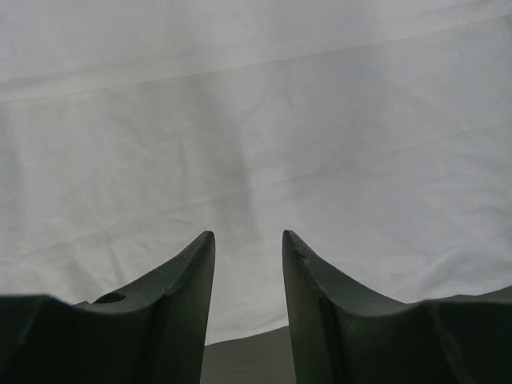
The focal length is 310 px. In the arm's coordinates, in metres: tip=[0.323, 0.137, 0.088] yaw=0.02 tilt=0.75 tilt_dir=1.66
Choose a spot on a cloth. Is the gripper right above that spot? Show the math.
Cloth: at (372, 150)
Spot straight below the gripper: (255, 210)
Gap right in the picture ≈ 0.078 m
Gap up in the picture ≈ 0.043 m
Picture right, in the arm's axes = (cos(yaw), sin(yaw)) = (cos(0.02), sin(0.02)) = (1.000, 0.020)
Picture up, in the arm's axes = (-sin(yaw), cos(yaw)) = (-0.020, 1.000)
Move = gap right * picture right + gap up * picture up = 0.078 * (1.000, 0.020) + 0.043 * (-0.020, 1.000) = (0.077, 0.045) m
Target = tip + move = (0.323, 0.137) + (0.077, 0.045) = (0.400, 0.182) m
Length of the move = sqrt(0.077^2 + 0.045^2) = 0.089 m
Lined up (within 0.02 m)? 0.089 >= 0.02, so no
